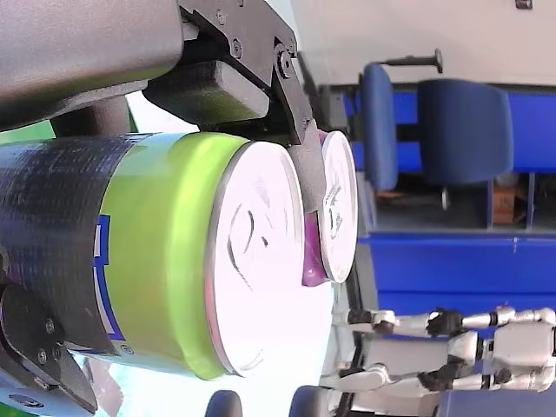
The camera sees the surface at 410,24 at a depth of 2.3 metres.
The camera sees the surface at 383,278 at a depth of 3.3 metres.
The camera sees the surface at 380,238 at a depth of 2.8 metres.
